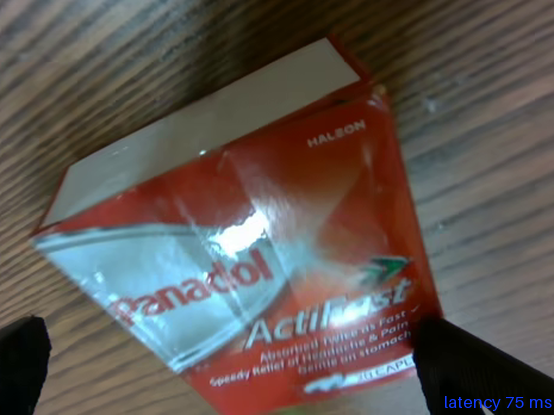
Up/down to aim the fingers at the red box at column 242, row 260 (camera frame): up
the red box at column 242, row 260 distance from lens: 3 in
